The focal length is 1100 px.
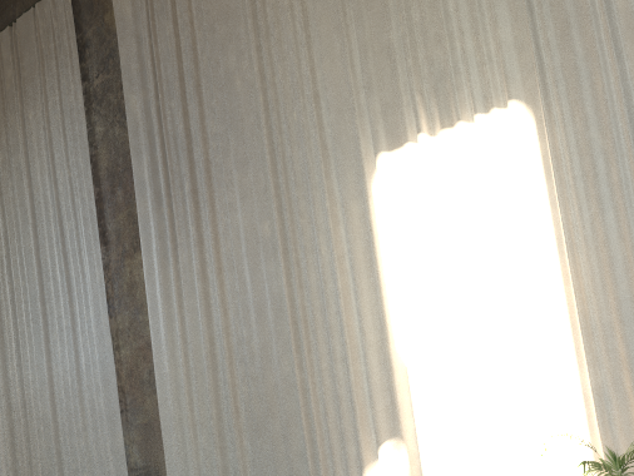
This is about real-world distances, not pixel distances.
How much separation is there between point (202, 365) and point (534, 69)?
544cm

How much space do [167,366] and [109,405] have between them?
4.82 feet

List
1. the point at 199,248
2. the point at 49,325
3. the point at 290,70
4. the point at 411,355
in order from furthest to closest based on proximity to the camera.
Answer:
the point at 49,325
the point at 199,248
the point at 290,70
the point at 411,355

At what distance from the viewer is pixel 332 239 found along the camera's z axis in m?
11.8

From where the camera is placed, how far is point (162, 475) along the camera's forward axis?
1400 cm

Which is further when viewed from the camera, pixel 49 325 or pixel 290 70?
pixel 49 325

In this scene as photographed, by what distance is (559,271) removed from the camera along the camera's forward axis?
9.92 meters

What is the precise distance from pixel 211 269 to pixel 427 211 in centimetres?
332

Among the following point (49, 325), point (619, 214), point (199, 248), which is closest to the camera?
point (619, 214)

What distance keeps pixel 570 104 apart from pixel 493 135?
0.81 metres

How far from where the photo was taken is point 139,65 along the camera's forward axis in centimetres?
1439

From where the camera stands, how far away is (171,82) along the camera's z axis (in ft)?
45.8

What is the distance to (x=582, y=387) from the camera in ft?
31.9

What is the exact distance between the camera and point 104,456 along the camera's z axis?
14666 millimetres

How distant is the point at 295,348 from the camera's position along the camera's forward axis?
12077 mm

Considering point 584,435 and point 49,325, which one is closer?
point 584,435

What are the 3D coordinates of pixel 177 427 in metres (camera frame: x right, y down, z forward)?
(-1.73, 2.37, 13.51)

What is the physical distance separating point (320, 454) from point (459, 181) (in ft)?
10.8

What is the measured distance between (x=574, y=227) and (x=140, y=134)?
650 cm

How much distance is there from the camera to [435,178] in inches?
429

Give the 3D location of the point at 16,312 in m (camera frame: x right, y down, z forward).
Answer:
(-4.60, 1.14, 16.52)

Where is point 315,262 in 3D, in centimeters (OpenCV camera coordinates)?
(-3, 27, 1203)
